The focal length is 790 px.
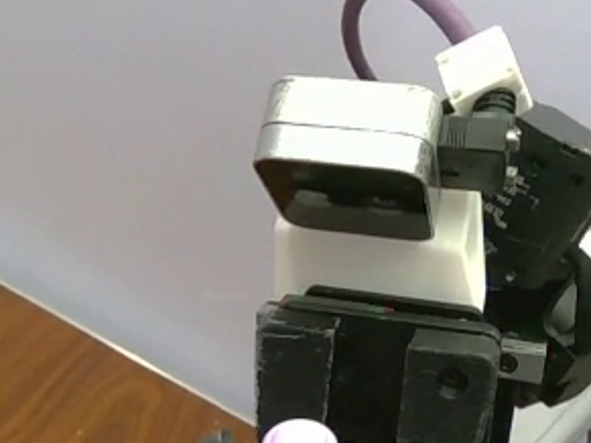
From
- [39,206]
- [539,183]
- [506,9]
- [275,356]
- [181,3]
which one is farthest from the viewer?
[39,206]

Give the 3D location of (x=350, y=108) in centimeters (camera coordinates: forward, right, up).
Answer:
(18.8, 1.3, 2.6)

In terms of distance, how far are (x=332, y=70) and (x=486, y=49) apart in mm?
594

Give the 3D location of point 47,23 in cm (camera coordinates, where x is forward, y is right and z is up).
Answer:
(83.6, -24.8, 19.6)

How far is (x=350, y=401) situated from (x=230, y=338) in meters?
0.684

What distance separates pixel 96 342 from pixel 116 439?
0.147 meters

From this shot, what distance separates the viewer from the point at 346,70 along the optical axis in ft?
2.576

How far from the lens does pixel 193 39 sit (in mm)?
810

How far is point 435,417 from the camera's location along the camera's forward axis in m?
0.191

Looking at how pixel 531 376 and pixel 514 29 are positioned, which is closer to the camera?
pixel 531 376

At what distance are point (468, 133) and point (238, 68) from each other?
2.105 feet

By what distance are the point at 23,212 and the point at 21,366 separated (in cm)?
21.6

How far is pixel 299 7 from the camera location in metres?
0.781

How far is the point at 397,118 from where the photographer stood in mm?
185

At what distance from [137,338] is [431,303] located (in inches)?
28.99

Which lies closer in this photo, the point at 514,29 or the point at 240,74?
the point at 514,29

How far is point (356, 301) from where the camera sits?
0.717ft

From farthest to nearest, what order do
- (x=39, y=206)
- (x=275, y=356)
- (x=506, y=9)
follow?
(x=39, y=206), (x=506, y=9), (x=275, y=356)

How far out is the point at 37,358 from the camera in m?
0.762

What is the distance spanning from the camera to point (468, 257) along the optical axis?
21.2cm

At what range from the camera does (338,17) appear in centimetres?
77.7

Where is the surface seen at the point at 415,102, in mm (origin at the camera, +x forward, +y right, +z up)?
(186, 28, 27)

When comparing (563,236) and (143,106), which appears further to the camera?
(143,106)
